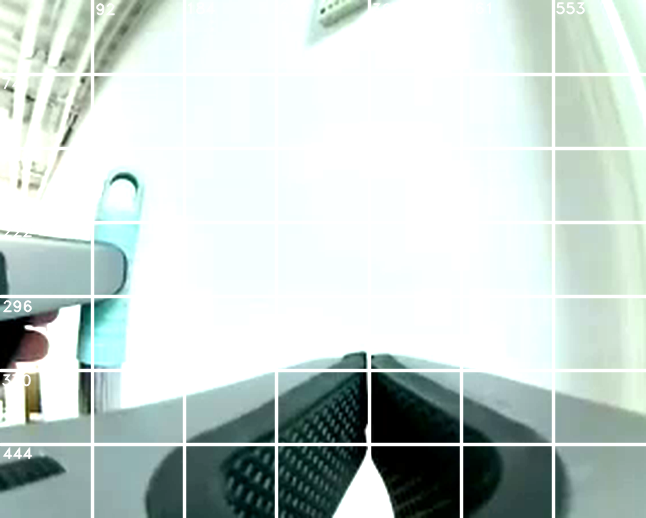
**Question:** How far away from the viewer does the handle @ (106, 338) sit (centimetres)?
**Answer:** 15.8 cm.

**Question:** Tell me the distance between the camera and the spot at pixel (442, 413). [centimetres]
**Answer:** 7.7 cm.

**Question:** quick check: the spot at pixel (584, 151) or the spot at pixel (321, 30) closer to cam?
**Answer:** The spot at pixel (584, 151).

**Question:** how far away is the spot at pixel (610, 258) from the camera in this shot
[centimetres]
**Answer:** 17.2 cm.

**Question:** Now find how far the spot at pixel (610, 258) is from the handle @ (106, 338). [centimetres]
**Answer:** 27.9 cm.

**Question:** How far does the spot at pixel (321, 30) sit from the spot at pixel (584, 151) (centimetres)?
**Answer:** 35.0 cm.

